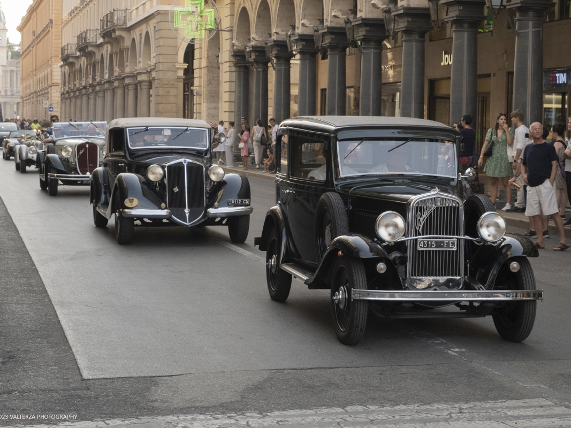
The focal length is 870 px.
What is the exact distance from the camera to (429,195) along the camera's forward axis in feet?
21.0

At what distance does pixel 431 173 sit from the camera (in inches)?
290

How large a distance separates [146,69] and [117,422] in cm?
4691

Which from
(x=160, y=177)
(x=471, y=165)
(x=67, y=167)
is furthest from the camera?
(x=67, y=167)

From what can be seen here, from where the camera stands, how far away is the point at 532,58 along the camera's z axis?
17.6 m

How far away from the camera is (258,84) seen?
3410 cm

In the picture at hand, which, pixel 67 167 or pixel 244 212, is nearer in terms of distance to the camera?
pixel 244 212

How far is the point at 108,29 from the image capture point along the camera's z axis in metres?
56.3

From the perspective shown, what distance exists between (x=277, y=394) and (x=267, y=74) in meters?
30.6

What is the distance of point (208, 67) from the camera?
133 ft

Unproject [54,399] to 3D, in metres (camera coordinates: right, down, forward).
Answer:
(-1.32, 1.06, 4.99)

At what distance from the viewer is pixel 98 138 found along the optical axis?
72.2 ft

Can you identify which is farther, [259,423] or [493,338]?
[493,338]

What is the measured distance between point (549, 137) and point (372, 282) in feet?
53.6

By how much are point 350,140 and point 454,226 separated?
4.35 ft

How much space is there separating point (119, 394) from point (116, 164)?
340 inches

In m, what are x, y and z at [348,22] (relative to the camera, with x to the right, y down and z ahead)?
(1.87, -5.73, 26.08)

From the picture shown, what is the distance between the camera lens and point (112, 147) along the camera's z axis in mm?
13896

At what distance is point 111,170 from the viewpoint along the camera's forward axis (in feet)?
44.8

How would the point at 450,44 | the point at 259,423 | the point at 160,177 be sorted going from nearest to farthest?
1. the point at 259,423
2. the point at 160,177
3. the point at 450,44

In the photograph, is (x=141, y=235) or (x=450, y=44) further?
(x=450, y=44)

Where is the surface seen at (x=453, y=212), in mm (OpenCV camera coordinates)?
(1240, -10, 6459)

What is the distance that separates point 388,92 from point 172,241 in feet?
63.5
